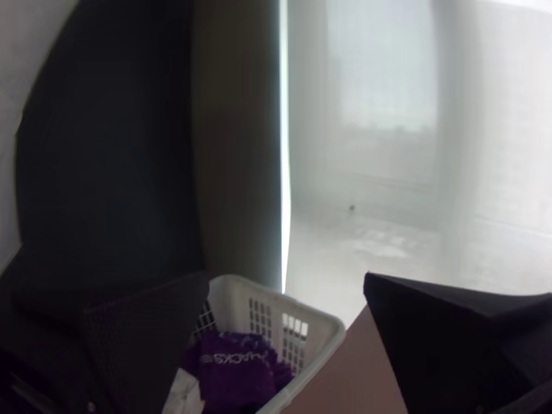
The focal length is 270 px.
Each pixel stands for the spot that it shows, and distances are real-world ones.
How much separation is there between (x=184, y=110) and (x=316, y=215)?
2.689 feet

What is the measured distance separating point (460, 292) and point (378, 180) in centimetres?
65.5

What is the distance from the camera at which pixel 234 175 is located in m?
1.055

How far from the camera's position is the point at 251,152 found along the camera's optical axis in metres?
0.965

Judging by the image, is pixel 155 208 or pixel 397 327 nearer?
pixel 397 327

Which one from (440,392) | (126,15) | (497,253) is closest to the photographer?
(440,392)

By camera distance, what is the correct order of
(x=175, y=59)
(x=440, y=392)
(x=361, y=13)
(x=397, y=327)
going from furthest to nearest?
1. (x=175, y=59)
2. (x=361, y=13)
3. (x=397, y=327)
4. (x=440, y=392)

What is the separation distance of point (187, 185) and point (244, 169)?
410 millimetres

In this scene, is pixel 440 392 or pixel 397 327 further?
pixel 397 327

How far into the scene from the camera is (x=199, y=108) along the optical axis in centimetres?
114.5

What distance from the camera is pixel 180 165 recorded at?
3.982 ft

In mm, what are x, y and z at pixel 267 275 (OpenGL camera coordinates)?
(-36, -276, -1042)

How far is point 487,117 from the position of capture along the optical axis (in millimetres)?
443

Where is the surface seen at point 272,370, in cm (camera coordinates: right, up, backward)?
(-1.3, -45.7, -63.9)

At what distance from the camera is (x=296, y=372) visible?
649 mm

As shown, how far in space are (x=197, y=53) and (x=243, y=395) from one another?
4.407ft

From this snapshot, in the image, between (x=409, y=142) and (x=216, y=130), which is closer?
(x=409, y=142)

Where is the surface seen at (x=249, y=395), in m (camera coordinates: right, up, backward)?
(-0.063, -0.417, -0.478)

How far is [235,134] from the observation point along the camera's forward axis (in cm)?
100.5

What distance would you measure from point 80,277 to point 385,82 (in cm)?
136.8

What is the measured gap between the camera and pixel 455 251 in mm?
557

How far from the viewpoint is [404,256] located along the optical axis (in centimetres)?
65.6

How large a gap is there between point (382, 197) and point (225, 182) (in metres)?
0.671
